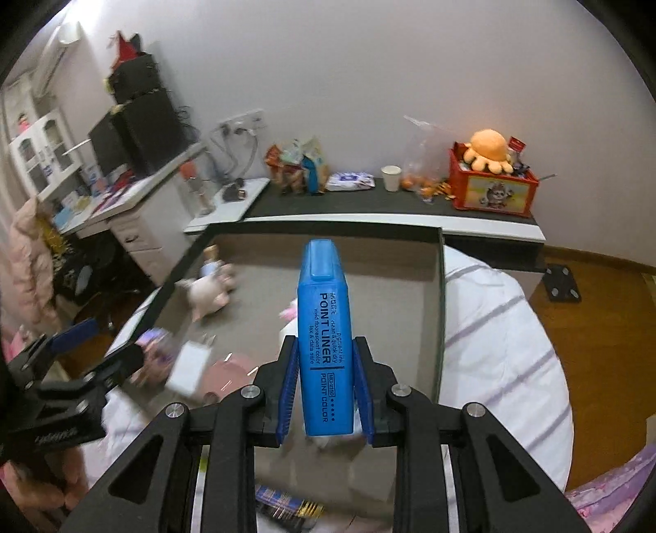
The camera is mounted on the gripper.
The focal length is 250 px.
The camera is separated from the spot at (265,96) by 84.7 cm.
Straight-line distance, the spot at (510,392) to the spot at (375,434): 17.6 cm.
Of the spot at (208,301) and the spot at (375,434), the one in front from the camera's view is the spot at (375,434).
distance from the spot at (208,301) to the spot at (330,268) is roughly 18.0 cm
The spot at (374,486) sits 13.6 cm from the camera.
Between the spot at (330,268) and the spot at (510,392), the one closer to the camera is the spot at (330,268).
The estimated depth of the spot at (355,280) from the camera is 26.6 cm.
